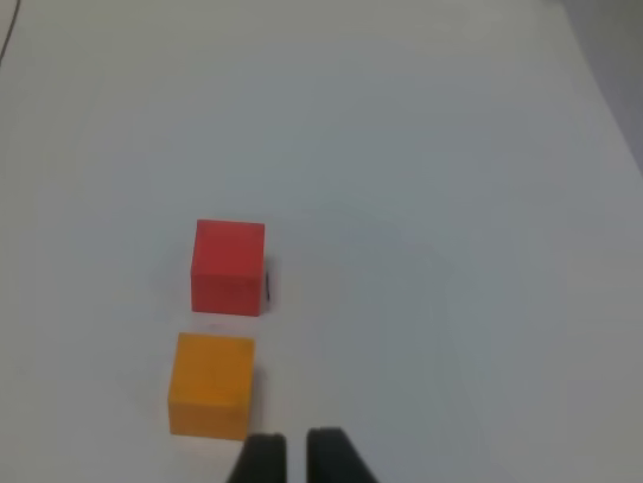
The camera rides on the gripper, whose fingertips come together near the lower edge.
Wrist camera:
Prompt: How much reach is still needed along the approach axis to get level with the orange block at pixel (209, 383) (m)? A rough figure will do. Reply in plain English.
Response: About 0.22 m along the axis.

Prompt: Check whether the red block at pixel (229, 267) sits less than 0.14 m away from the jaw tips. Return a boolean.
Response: False

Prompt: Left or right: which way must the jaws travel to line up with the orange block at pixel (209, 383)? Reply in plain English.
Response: Left, that's it.

